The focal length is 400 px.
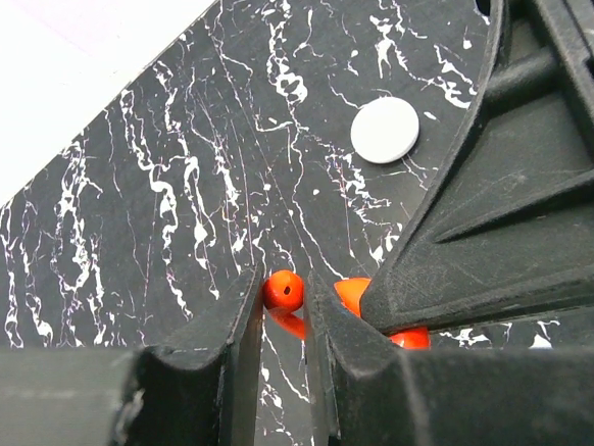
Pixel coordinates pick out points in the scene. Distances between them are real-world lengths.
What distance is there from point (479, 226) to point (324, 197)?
20.8 centimetres

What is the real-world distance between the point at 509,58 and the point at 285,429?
0.868 ft

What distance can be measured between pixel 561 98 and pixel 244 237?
0.267 m

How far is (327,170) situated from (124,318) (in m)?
0.249

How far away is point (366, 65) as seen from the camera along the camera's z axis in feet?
1.094

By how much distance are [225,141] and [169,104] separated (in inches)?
4.27

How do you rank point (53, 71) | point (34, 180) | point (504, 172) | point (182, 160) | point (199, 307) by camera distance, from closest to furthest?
point (504, 172) → point (199, 307) → point (182, 160) → point (53, 71) → point (34, 180)

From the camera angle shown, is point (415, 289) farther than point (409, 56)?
No

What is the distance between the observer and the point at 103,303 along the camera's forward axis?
0.413 metres

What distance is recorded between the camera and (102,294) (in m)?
0.418

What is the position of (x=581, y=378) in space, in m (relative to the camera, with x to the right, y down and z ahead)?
(0.023, 0.013, 0.033)

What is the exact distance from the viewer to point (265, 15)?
0.411 m

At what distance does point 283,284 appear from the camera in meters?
0.140

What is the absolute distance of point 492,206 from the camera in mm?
118

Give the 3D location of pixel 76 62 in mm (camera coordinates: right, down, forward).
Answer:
(-273, -198, 487)

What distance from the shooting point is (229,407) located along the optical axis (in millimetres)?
66

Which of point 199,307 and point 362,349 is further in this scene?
point 199,307

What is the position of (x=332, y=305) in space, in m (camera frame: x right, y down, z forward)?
(0.009, 0.021, 0.104)

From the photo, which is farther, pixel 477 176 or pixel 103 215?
pixel 103 215

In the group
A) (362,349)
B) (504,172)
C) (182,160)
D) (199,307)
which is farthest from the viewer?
(182,160)

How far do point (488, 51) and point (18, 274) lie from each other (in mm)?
586

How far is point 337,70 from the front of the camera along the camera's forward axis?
1.138ft

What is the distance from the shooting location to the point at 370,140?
0.963 ft
